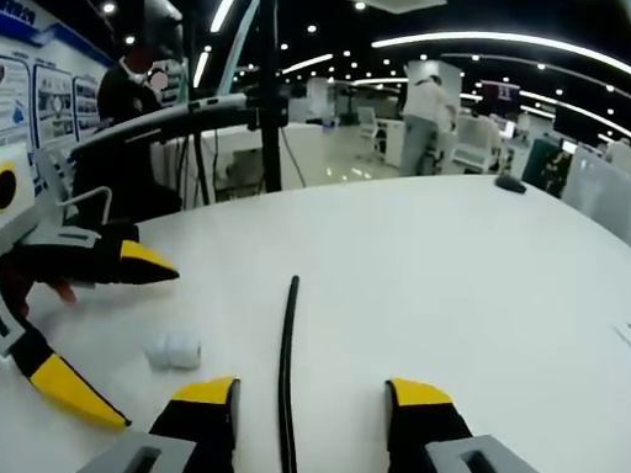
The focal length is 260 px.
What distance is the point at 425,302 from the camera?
7.10 inches

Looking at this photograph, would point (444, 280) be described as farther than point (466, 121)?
No

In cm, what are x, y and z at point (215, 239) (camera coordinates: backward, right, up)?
(-26.1, -10.5, -0.2)

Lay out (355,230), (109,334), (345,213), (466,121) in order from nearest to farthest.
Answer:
(109,334), (355,230), (345,213), (466,121)

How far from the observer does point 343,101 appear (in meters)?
4.960

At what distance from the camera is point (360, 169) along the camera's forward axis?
3.705 metres

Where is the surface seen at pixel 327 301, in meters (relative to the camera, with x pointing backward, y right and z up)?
(-0.182, 0.009, -0.046)

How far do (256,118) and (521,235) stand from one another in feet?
1.500

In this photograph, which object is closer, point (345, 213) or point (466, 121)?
point (345, 213)

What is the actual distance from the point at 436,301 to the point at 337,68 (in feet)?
19.602

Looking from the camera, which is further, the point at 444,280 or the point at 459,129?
the point at 459,129

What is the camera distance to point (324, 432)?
96mm

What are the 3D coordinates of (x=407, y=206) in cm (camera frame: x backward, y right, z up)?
(-36.0, 13.3, 4.5)

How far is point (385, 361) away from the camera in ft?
0.442

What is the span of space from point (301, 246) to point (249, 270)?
0.058 m

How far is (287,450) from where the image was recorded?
0.087 meters

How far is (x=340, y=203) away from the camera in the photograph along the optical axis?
1.170 ft

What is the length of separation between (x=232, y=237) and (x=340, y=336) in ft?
0.543

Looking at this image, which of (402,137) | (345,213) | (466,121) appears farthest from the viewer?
(402,137)

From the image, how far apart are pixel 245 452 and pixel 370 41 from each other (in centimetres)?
579.1

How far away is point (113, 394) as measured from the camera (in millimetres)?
94

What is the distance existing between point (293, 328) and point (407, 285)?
9.9 centimetres

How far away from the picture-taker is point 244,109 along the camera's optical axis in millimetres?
341
